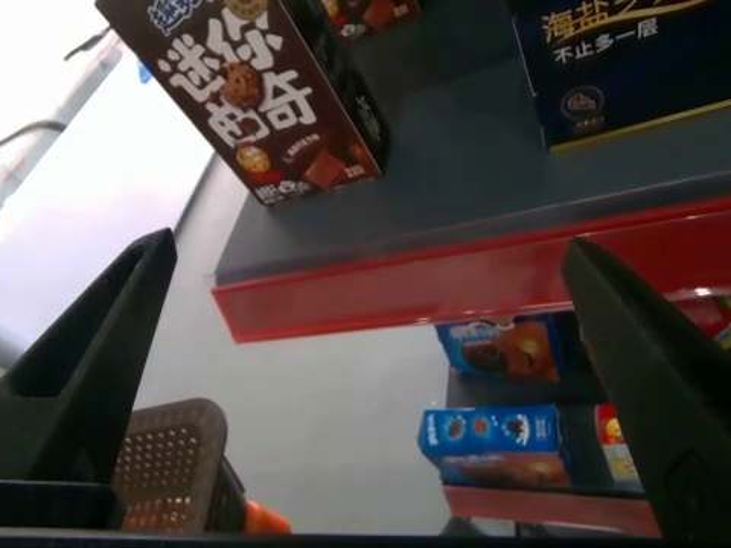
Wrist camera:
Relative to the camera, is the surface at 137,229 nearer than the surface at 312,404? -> no
